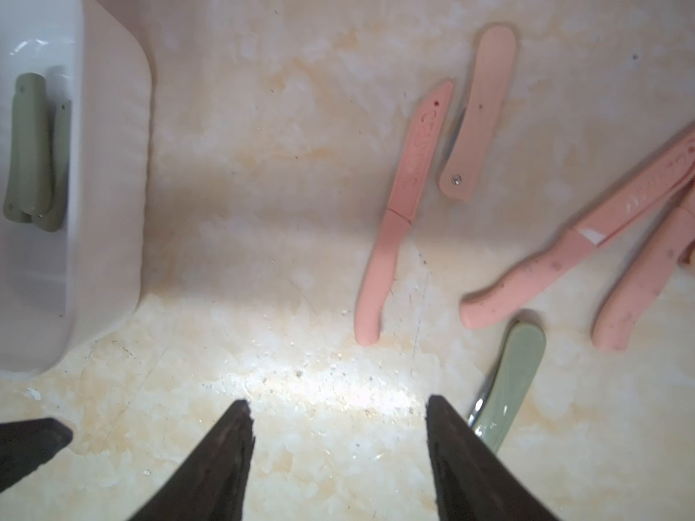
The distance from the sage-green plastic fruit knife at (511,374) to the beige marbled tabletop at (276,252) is 17.8 cm.
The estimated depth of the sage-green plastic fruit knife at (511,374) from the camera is 19.8 cm.
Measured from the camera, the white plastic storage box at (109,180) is 18.3 cm away.
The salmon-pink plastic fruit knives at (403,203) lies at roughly 20.1 cm from the camera.
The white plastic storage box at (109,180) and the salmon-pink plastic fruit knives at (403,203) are 19.6 cm apart.
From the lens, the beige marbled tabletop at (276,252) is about 21.7 cm away.
